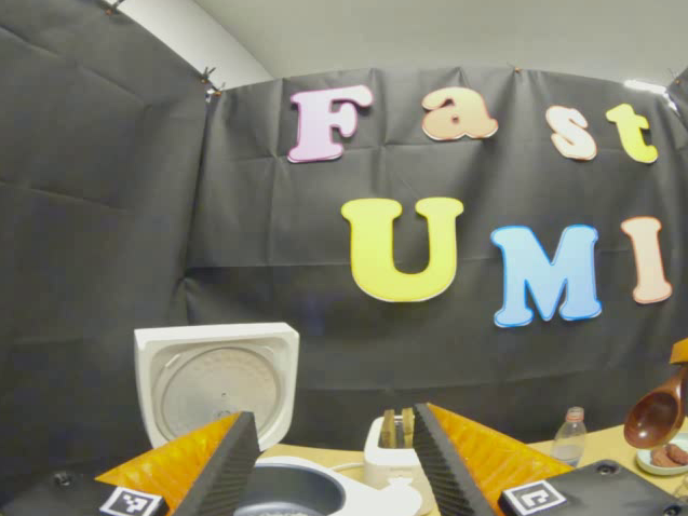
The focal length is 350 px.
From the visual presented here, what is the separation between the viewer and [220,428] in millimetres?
124

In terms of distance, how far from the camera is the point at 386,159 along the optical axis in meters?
1.05

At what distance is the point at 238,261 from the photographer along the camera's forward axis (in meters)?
1.07

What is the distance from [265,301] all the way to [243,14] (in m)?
2.62

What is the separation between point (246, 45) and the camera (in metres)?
2.44

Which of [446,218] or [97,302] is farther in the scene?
[446,218]

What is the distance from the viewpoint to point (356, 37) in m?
2.22

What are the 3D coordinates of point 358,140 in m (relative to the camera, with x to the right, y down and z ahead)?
(0.049, -0.444, 1.090)

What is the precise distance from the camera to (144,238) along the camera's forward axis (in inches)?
36.89

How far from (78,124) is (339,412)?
1205 mm

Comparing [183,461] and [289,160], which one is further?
[289,160]

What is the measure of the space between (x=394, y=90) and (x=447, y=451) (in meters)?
1.28

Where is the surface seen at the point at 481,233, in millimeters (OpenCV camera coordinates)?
(402, -81, 952)

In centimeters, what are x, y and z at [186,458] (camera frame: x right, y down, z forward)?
(-5.6, 8.2, 9.4)

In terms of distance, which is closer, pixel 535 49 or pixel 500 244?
pixel 500 244

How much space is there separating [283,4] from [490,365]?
285.0 cm

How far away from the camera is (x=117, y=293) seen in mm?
816

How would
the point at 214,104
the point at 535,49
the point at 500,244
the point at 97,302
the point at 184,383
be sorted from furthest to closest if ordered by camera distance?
the point at 535,49, the point at 214,104, the point at 500,244, the point at 97,302, the point at 184,383

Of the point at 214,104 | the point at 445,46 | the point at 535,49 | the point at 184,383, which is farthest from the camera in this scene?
the point at 445,46

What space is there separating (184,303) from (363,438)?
0.78 m

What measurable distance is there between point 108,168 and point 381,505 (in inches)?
42.56

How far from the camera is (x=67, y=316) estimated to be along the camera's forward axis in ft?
2.12

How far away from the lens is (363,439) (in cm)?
89.9
